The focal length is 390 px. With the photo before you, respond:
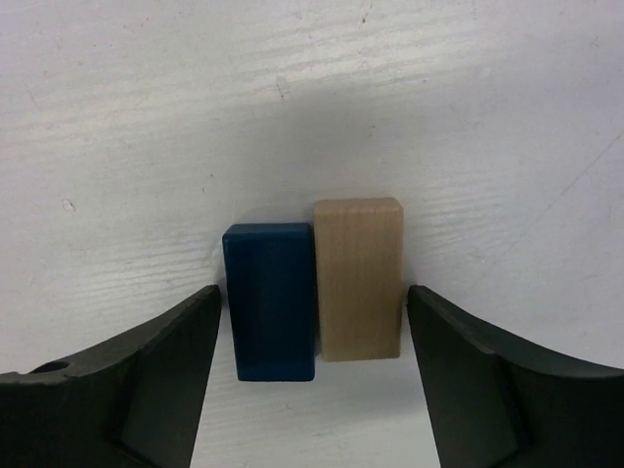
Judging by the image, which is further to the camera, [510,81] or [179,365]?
[510,81]

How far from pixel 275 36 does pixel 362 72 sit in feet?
0.10

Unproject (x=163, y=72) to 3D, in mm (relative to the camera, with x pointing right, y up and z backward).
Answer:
(-48, 52, -126)

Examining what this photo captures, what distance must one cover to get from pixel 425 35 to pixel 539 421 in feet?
0.36

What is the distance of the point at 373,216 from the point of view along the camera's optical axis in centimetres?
12.6

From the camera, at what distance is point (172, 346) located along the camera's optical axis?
0.10 meters

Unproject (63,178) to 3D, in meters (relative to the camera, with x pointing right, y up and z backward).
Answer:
(-0.087, 0.020, -0.138)

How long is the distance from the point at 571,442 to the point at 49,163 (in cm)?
16.3

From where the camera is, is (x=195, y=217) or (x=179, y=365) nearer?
(x=179, y=365)

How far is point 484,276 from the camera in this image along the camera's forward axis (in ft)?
0.48

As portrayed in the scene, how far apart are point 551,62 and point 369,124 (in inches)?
2.40

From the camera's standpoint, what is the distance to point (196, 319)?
119 millimetres

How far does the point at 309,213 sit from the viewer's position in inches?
5.50

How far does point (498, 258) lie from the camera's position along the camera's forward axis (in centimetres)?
14.3

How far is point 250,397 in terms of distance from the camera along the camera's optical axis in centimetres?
16.4

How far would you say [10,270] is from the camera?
0.488ft

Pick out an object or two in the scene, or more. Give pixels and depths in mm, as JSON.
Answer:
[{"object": "dark blue rectangular wooden block", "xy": [271, 301], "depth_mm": 135}, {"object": "pale tan rectangular wooden block", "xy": [358, 278], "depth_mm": 132}]

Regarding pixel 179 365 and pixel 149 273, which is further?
pixel 149 273
